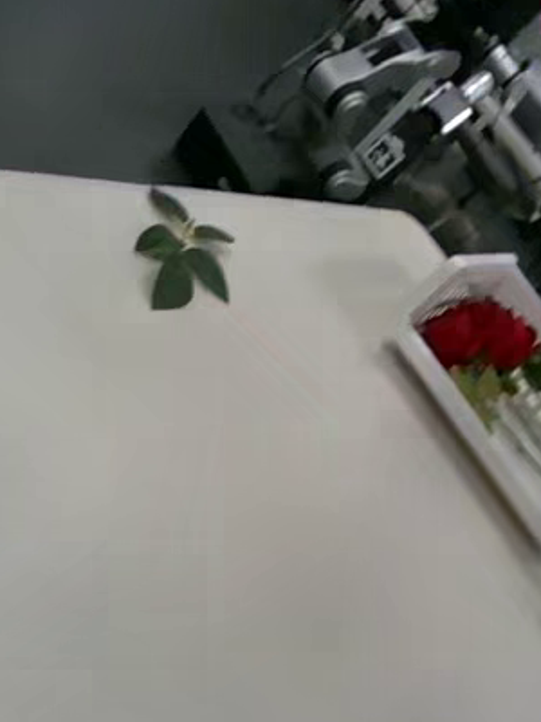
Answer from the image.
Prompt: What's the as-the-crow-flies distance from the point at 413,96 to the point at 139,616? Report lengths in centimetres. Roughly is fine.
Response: approx 216 cm

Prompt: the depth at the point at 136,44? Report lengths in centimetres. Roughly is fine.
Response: About 290 cm from the camera.

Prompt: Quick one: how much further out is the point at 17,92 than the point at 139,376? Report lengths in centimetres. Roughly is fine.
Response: The point at 17,92 is farther by 164 cm.

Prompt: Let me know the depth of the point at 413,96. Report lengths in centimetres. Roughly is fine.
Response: I'd say 226 cm.

